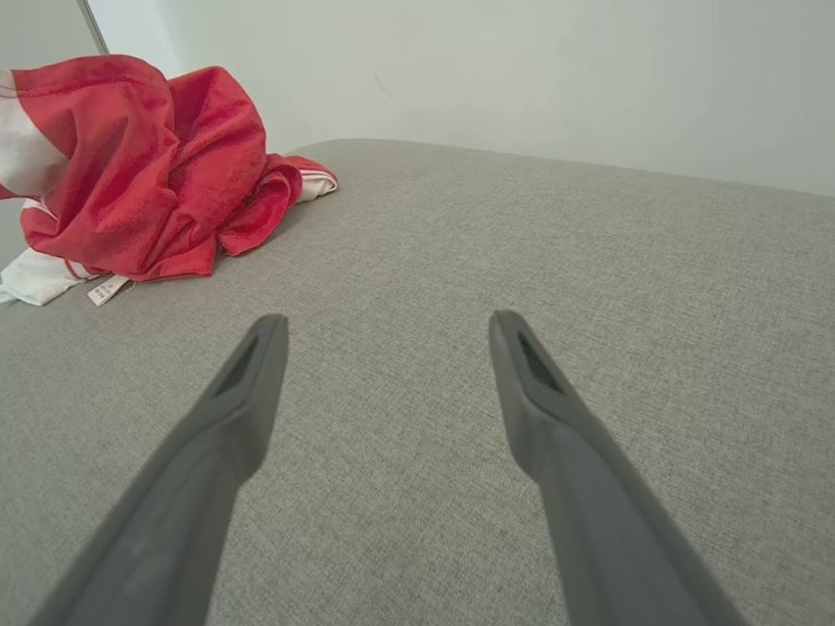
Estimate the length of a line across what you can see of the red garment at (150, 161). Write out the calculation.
Physical size: about 14.0 cm
Edges: (142, 61), (161, 277)
Apparent size = sqrt((161 - 142)^2 + (277 - 61)^2) = 217 px
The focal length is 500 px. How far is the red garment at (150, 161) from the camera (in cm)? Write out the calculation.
Depth = focal length * physical size / apparent size = 500 * 14.0 / 217 = 32.3 cm
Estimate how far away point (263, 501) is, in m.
0.199
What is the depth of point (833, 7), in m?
0.369
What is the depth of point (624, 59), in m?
0.485
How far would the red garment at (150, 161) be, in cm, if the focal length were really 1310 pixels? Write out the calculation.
Depth = focal length * physical size / apparent size = 1310 * 14.0 / 217 = 84.5 cm
